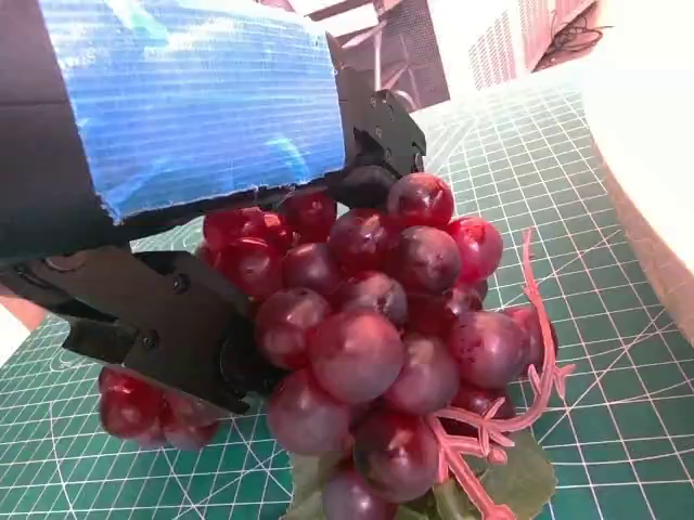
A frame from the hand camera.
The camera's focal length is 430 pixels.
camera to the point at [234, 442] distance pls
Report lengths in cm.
~14.2 centimeters
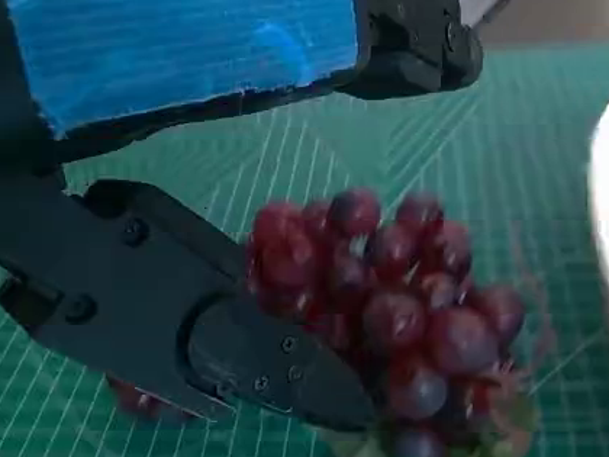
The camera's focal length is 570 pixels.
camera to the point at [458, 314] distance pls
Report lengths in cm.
~15.4 centimeters
